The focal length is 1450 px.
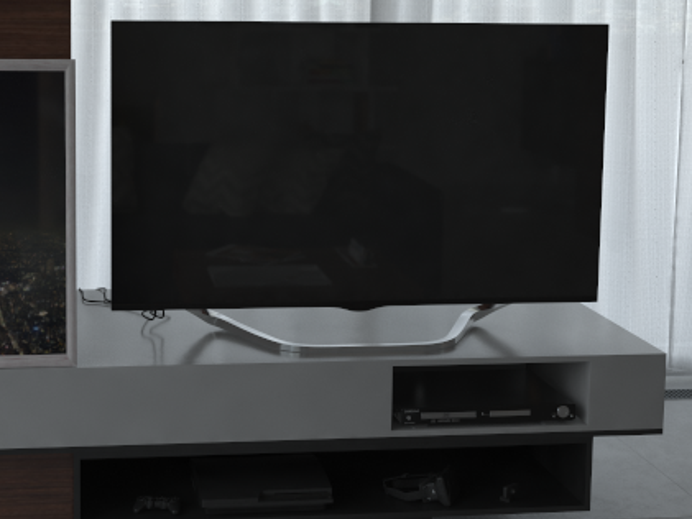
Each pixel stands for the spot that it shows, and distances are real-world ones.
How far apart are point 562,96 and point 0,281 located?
1447 mm

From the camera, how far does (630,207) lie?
511 cm

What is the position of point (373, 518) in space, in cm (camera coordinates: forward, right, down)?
(351, 6, 61)

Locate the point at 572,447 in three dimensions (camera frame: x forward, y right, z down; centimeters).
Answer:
(369, 56, 46)

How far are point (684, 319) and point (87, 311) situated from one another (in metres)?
2.35

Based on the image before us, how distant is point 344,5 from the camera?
15.9 feet

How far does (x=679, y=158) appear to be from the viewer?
5.15m

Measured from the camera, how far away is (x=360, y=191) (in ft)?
11.7

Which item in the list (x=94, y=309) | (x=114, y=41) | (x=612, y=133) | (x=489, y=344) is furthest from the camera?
(x=612, y=133)

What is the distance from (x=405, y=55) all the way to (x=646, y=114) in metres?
1.82

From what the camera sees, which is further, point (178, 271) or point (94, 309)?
point (94, 309)

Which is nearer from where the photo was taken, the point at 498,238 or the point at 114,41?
the point at 114,41

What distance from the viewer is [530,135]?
11.9 feet

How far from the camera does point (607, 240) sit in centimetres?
519

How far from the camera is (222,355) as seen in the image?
345 cm

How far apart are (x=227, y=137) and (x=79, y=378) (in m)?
0.68

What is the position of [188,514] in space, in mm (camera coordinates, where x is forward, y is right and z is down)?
(3459, -375, 603)

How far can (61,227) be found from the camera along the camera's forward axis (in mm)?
3266

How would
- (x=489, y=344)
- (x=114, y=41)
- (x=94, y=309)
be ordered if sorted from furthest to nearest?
(x=94, y=309)
(x=489, y=344)
(x=114, y=41)

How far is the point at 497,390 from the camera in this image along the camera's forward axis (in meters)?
3.67

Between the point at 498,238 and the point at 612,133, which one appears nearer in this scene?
the point at 498,238

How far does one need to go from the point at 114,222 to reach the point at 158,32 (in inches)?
18.5

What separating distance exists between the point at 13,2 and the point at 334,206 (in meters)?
0.92
